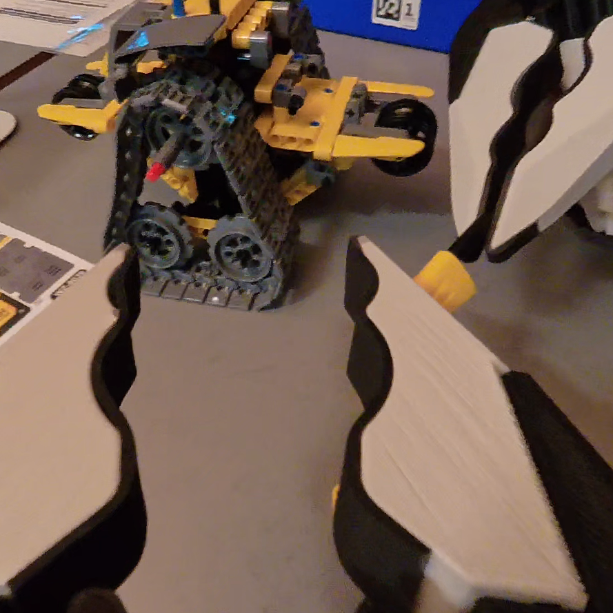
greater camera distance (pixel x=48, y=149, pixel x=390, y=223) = Pixel x=48, y=149
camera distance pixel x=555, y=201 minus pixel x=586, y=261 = -0.14 m
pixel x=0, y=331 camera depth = 0.27 m
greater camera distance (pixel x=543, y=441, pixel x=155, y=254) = Pixel x=155, y=254
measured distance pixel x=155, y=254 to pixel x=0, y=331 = 0.09 m
